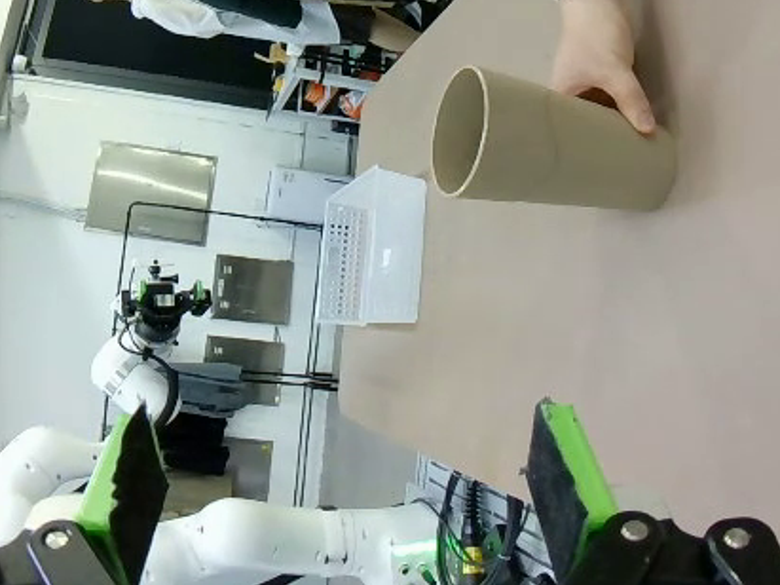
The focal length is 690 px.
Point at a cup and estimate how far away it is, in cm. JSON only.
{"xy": [549, 137], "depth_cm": 40.5}
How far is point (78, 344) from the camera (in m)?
3.861
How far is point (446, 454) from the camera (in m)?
0.737
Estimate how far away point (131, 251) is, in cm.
403.2
